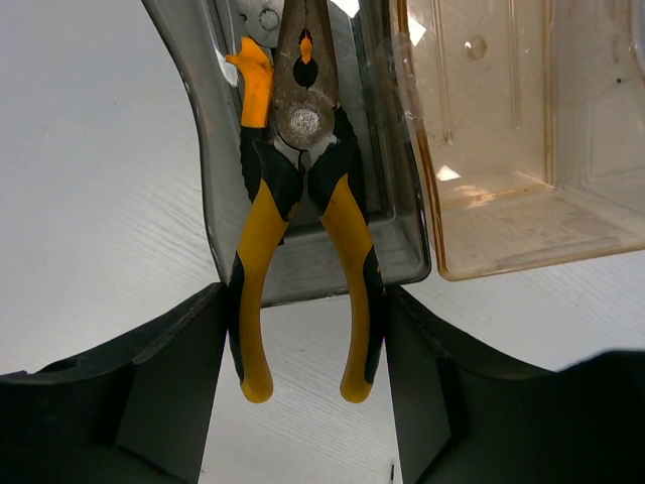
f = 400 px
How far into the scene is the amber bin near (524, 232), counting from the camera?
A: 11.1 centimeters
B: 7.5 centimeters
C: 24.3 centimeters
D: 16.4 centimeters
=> D
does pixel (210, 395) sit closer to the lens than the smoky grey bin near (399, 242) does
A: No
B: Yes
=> B
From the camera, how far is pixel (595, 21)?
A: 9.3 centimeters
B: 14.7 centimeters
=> B
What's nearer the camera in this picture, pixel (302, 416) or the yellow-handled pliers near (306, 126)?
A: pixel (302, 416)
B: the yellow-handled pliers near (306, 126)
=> B
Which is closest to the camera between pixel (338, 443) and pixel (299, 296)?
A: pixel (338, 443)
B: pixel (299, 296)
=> B
